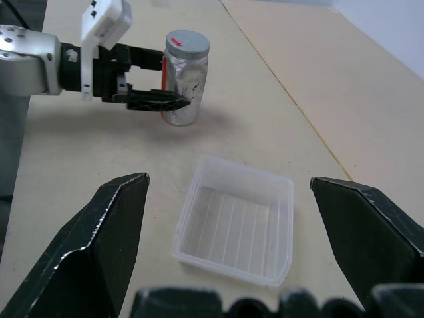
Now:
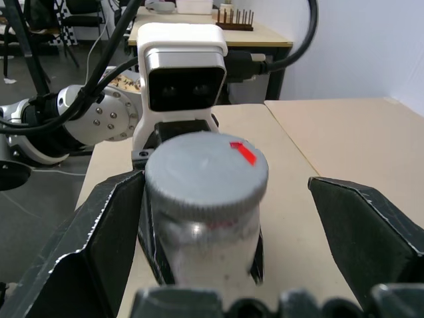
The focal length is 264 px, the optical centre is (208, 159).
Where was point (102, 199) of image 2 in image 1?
on the gripper
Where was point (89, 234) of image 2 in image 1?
on the gripper
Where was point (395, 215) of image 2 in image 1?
on the gripper
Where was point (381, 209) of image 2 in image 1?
on the gripper
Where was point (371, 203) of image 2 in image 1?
on the gripper
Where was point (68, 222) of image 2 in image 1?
on the gripper
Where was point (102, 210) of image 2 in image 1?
on the gripper
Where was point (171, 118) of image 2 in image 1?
out of view
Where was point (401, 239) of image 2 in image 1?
on the gripper
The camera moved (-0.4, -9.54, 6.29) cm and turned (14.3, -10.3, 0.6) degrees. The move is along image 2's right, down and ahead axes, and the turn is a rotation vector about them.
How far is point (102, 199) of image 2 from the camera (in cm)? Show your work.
Same point in image 1: it moves with the camera, so can't triangulate
Depth by eye ~ 6.9 cm
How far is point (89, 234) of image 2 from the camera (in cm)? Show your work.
Same point in image 1: it moves with the camera, so can't triangulate
Depth by eye ~ 5.9 cm
